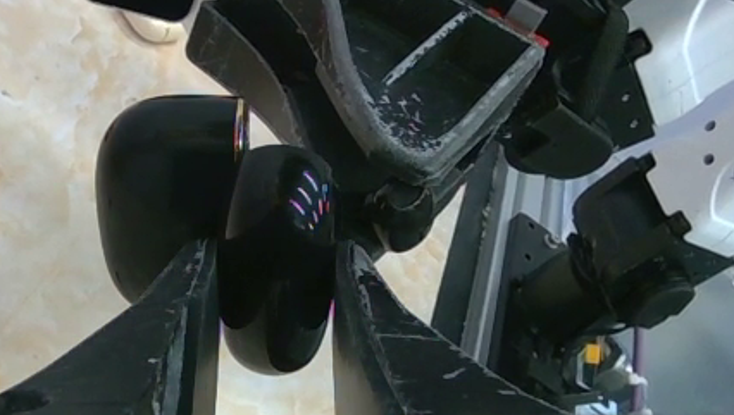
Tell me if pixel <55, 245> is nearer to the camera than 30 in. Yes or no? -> yes
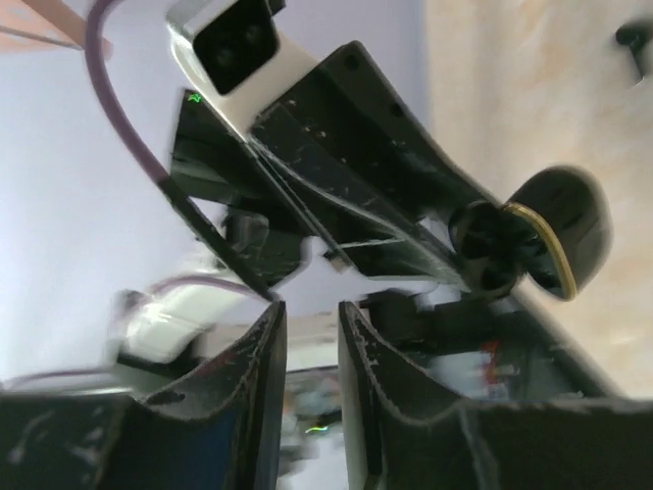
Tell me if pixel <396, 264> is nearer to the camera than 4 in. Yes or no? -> no
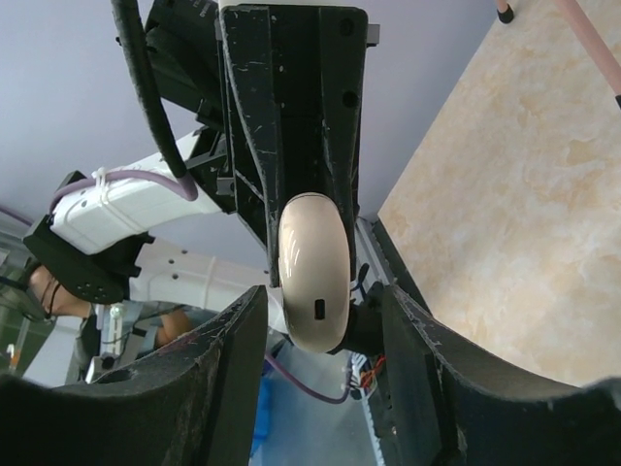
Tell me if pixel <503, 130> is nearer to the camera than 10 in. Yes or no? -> no
